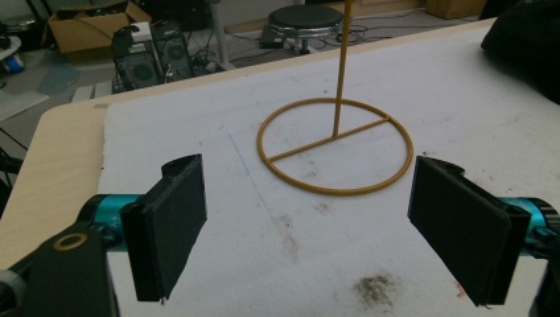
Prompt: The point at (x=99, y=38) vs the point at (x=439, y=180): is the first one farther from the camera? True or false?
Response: true

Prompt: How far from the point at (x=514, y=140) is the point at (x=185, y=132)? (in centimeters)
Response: Close to 35.8 centimetres.

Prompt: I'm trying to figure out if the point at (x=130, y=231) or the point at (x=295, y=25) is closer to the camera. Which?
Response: Pretty sure it's the point at (x=130, y=231).

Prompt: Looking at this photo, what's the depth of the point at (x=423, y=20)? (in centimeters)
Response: That's 265.8 centimetres.

